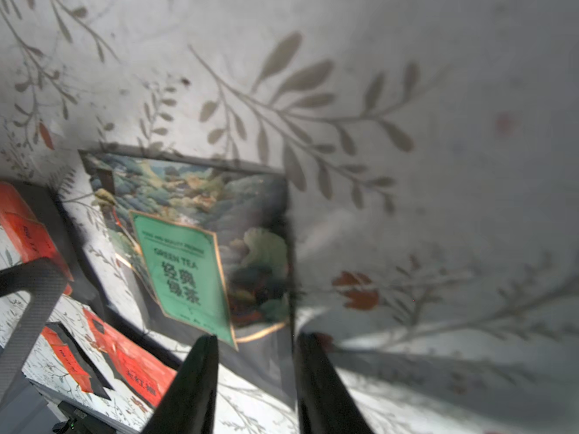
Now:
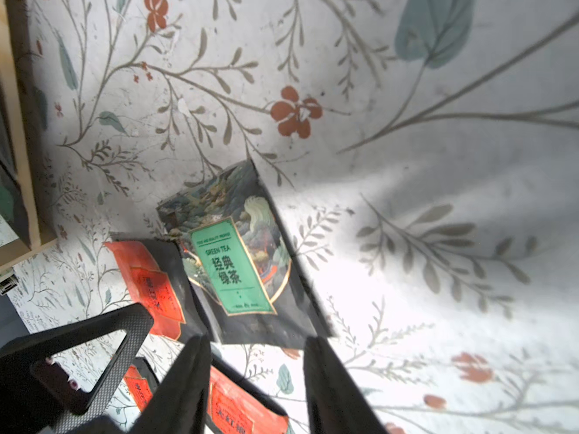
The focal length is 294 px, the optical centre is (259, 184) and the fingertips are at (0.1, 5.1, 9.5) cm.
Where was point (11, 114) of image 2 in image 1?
out of view
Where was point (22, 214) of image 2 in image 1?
out of view
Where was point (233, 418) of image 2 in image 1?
[142, 378]
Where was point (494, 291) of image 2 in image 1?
[370, 172]
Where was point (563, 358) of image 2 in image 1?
[460, 261]
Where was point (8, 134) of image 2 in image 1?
out of view
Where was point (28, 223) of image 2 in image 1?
out of view
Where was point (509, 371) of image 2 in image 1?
[397, 289]
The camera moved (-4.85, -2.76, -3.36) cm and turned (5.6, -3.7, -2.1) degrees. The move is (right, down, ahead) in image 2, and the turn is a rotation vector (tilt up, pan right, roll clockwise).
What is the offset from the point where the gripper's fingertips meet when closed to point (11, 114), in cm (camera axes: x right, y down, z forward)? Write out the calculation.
In image 1: out of view, so can't triangulate
Depth by eye ≈ 19.9 cm
Right of the camera ≈ -16.9 cm
Down from the camera ≈ -4.4 cm
From the fingertips = (right, down, depth) - fingertips = (-16.9, -4.4, 19.9) - (0.1, 5.1, 9.5) = (-17.0, -9.5, 10.4) cm
Between the fingers? no
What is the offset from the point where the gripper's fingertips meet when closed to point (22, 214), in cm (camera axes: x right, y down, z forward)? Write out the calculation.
In image 1: out of view, so can't triangulate
Depth by eye ≈ 25.4 cm
Right of the camera = (x - centre x) · depth / focal length = (22 - 259) · 25.4 / 294 = -20.5 cm
Down from the camera = (y - centre y) · depth / focal length = (214 - 184) · 25.4 / 294 = 2.6 cm
From the fingertips = (right, down, depth) - fingertips = (-20.5, 2.6, 25.4) - (0.1, 5.1, 9.5) = (-20.6, -2.5, 15.9) cm
Between the fingers? no
